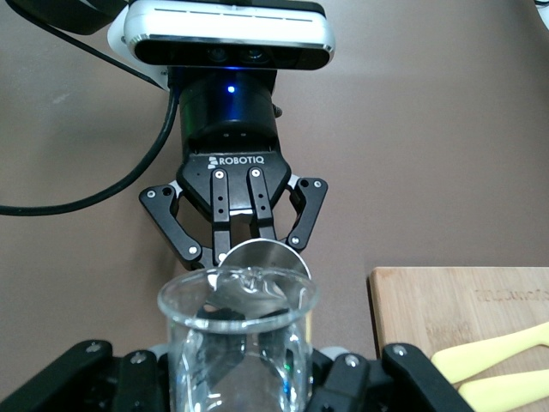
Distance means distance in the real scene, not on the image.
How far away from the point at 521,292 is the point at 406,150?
18.2 cm

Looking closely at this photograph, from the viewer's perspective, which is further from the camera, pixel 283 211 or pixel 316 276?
pixel 283 211

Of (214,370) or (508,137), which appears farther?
(508,137)

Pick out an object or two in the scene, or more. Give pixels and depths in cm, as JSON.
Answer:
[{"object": "cup", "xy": [236, 344], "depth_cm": 10.7}]

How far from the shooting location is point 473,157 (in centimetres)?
37.9

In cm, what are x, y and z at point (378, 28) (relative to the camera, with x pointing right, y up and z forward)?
(15.9, 27.8, 51.3)

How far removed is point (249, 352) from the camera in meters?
0.11

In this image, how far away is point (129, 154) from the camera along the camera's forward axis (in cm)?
37.2

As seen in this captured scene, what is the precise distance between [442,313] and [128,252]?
0.28m

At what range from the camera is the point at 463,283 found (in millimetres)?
281

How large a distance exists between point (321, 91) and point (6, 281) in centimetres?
39.6

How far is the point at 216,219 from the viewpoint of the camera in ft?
0.62

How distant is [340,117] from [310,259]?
194 mm

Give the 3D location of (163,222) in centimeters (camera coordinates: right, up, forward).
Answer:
(-6.6, -0.9, 19.3)

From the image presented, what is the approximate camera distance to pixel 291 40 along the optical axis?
0.15m

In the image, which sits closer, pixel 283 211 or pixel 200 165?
pixel 200 165

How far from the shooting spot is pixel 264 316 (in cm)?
12.3

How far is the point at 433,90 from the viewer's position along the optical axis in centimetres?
44.0
